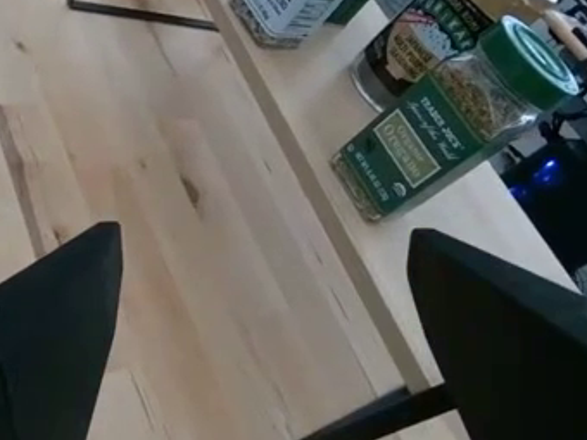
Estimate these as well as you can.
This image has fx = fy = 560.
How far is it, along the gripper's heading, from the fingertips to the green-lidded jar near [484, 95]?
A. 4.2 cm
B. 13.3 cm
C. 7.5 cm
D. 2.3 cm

B

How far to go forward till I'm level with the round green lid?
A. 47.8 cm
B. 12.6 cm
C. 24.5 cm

B

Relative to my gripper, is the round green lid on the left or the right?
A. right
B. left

A

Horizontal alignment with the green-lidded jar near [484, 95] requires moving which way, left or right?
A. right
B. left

A

